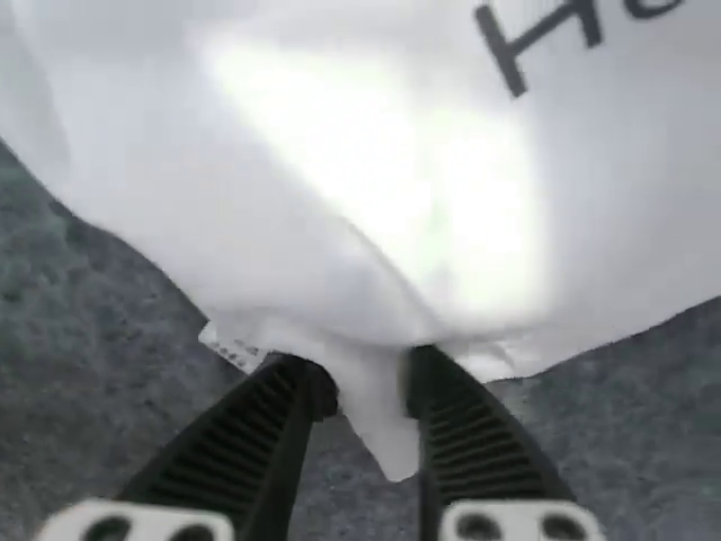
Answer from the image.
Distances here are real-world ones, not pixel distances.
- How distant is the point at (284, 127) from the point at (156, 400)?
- 7.7 cm
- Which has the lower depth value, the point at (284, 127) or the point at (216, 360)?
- the point at (284, 127)
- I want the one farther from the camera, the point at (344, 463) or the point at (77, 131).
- the point at (344, 463)
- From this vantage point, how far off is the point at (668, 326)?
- 11.9 cm
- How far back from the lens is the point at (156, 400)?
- 12.9 cm
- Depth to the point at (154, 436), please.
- 13.4 cm
